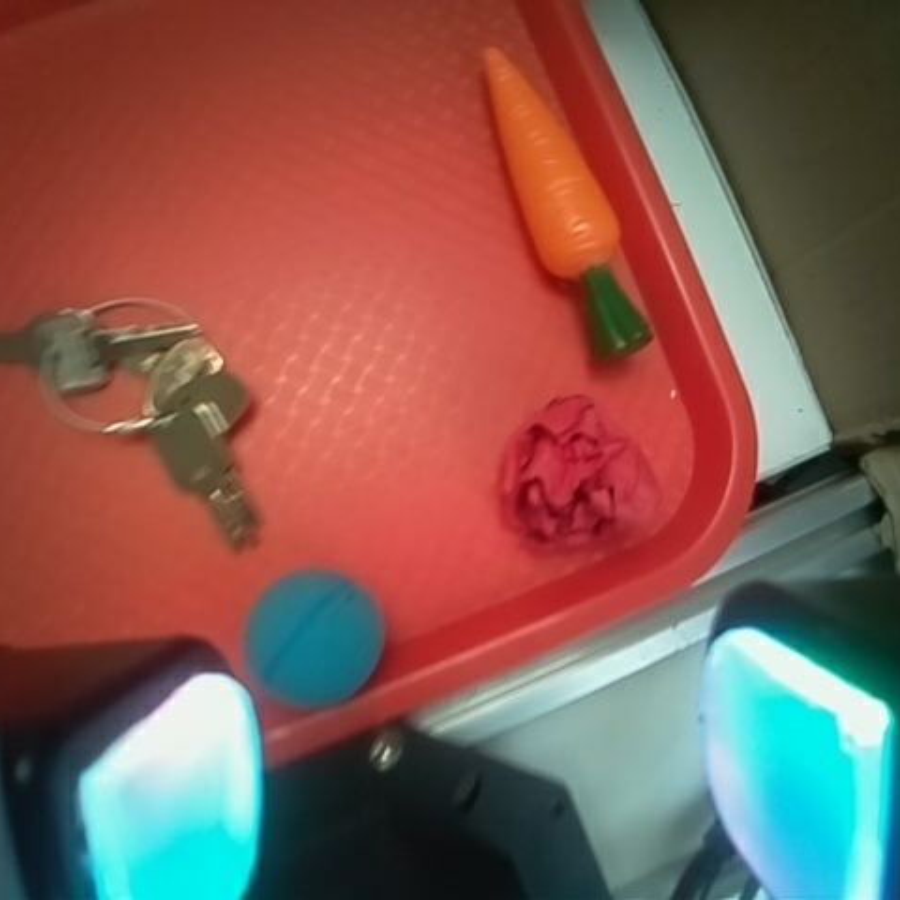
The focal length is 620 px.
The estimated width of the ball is four centimetres.
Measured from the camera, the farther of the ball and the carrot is the carrot.
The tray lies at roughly twenty-two centimetres from the camera.
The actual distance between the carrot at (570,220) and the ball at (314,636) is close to sixteen centimetres.
